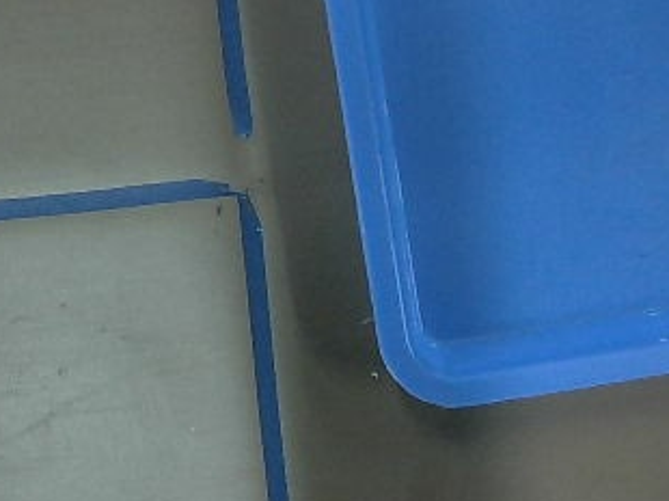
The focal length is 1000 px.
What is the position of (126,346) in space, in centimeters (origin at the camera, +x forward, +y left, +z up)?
(49.6, 10.4, -4.8)

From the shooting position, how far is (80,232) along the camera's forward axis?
486mm

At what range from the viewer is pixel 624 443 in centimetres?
52.6

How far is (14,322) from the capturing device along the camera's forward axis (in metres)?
0.489

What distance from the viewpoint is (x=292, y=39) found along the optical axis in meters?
0.481

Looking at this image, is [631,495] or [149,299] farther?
[631,495]

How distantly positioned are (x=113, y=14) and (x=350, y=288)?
0.178 m

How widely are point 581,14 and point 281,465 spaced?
268mm

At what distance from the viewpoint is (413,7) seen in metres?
0.482

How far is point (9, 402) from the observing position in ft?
1.624

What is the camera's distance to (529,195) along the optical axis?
0.501m

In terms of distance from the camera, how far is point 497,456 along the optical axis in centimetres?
52.1

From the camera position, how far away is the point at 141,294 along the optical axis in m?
0.493

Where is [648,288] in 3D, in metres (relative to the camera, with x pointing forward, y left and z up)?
(0.514, -0.156, -0.018)

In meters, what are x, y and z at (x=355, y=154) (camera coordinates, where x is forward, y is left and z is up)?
(0.459, -0.009, 0.044)

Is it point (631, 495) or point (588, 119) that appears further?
point (631, 495)

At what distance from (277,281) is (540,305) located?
0.433 feet

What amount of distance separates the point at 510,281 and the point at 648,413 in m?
0.099

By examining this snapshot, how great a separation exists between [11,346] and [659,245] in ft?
1.071

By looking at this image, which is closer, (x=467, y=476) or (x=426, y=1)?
(x=426, y=1)

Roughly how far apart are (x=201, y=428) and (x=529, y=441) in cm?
16.6
